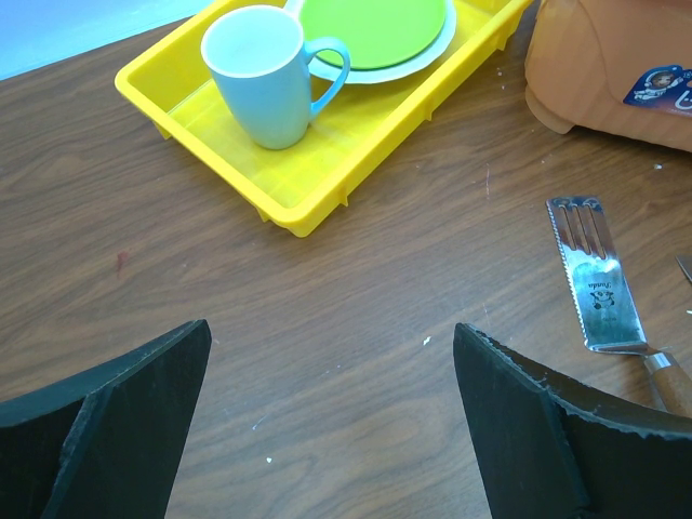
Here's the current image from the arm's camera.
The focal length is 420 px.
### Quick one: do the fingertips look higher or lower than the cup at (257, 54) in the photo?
Lower.

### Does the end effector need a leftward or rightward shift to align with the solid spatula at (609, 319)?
Right.

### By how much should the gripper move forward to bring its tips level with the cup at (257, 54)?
289 mm.

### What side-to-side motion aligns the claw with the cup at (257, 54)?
Left by 71 mm.

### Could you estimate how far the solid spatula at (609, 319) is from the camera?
336 mm.

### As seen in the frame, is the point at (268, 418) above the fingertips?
No.

